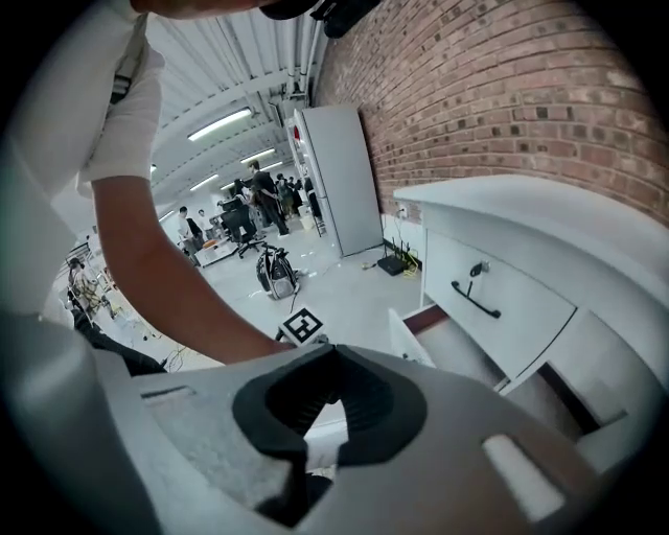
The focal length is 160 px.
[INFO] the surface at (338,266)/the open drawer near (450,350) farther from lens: The surface at (338,266).
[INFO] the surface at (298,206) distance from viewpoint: 4.81 m.
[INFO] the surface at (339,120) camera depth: 1.14 m.
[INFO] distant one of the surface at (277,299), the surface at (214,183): The surface at (214,183).
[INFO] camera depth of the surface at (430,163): 0.77 m.
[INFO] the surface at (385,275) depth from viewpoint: 1.30 m.
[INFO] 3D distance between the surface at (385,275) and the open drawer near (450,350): 0.95 m.
